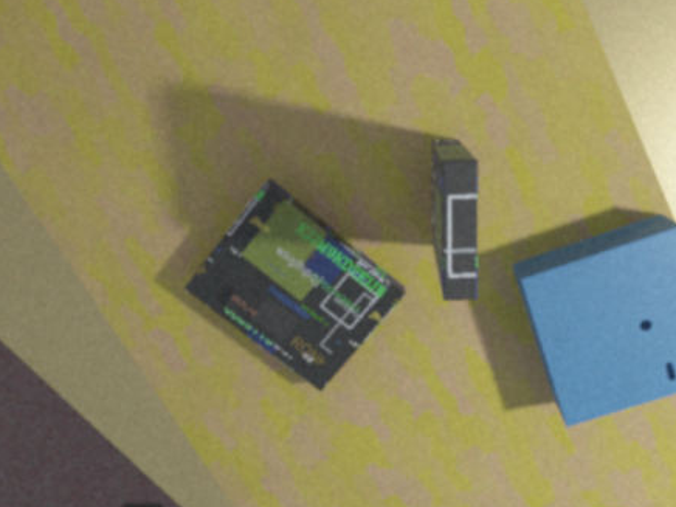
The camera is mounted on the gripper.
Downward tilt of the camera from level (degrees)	76
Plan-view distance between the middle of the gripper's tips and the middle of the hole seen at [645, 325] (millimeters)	184
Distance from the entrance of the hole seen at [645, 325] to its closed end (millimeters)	10
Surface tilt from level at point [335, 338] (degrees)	0
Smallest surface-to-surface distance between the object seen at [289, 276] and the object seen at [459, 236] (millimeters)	36
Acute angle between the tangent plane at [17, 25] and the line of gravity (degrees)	90
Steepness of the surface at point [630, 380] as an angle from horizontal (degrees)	0
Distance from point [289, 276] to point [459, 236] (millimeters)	170
